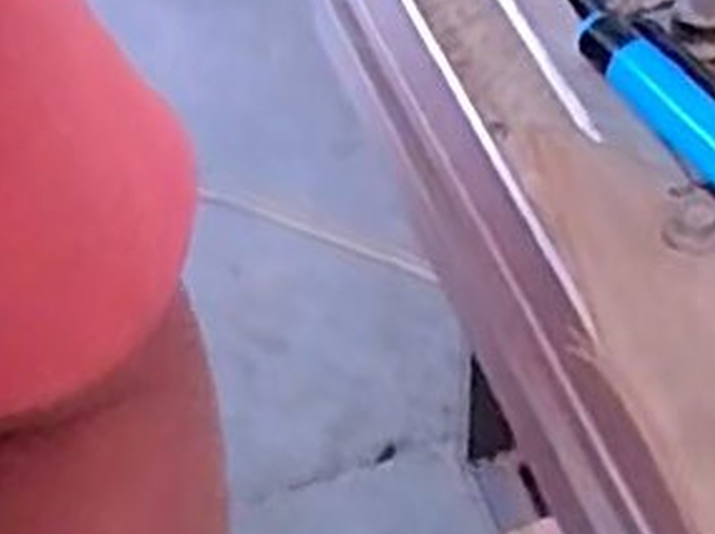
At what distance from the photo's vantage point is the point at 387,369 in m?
1.610

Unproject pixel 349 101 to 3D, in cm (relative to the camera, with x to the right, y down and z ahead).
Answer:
(-0.9, -20.4, 182.1)

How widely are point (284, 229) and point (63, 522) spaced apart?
141.2cm

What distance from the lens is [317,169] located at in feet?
6.011

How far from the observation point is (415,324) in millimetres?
1598

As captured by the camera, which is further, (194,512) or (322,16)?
(322,16)

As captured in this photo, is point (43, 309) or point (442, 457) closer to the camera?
point (43, 309)

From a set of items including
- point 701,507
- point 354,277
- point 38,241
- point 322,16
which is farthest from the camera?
point 322,16

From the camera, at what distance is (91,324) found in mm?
408

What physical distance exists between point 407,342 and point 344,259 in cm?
17.8

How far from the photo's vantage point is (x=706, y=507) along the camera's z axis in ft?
0.808

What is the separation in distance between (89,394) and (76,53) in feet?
0.312

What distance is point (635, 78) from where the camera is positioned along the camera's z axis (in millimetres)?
298

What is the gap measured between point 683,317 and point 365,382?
4.481 feet

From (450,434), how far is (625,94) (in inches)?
49.68

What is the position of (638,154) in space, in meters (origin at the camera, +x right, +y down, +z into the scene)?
(0.056, -0.023, 0.294)

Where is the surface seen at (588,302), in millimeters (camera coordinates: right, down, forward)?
(43, 7, 277)

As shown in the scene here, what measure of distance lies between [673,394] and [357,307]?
1411 millimetres

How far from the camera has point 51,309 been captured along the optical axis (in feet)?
1.311

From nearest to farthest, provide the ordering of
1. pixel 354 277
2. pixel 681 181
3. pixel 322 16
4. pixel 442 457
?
1. pixel 681 181
2. pixel 442 457
3. pixel 354 277
4. pixel 322 16

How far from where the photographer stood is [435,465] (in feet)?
5.058

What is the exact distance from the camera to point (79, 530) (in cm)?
41.4
